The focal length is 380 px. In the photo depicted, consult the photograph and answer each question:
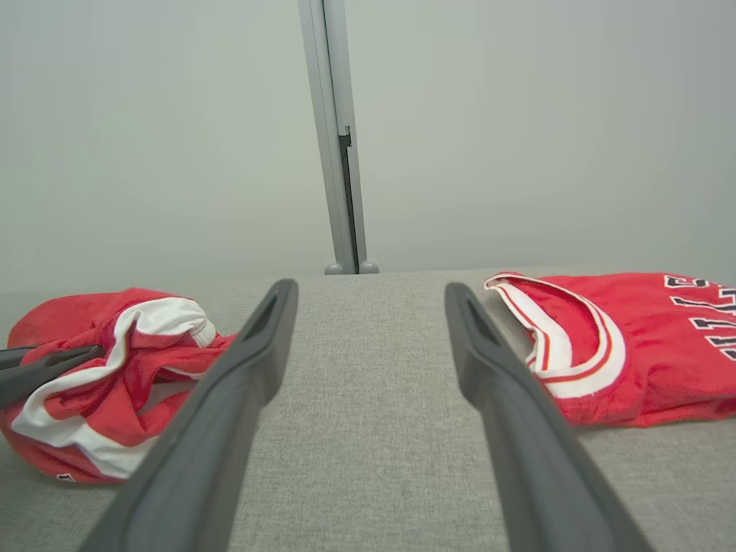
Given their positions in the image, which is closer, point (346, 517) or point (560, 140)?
point (346, 517)

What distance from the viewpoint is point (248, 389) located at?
75mm

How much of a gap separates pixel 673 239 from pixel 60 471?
0.878 meters

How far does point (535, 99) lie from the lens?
22.69 inches

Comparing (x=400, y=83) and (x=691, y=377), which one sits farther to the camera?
(x=400, y=83)

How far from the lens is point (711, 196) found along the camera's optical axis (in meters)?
0.613

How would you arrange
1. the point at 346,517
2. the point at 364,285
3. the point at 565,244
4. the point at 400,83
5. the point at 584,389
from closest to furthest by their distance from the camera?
the point at 346,517 → the point at 584,389 → the point at 364,285 → the point at 400,83 → the point at 565,244

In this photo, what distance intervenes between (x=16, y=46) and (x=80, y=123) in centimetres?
15.4

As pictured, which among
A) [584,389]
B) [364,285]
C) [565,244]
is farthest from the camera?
[565,244]

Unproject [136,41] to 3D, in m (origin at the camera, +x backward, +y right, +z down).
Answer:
(-0.598, -0.377, -0.384)

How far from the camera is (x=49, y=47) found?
61.5cm

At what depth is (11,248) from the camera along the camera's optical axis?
823mm

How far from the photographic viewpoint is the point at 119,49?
0.607m

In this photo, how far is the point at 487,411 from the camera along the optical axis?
3.01 inches

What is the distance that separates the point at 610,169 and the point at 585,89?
0.141 metres

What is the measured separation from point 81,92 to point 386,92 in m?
0.536

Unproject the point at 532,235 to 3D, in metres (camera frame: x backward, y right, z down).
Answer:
(-0.685, 0.306, -0.076)

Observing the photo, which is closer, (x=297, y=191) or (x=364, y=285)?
(x=364, y=285)

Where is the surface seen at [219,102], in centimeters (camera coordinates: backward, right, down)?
(-63.1, -25.1, -29.5)

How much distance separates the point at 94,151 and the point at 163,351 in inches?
26.68

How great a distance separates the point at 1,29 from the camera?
0.607m

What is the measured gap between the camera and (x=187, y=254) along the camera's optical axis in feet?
2.567

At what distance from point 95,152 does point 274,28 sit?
416mm
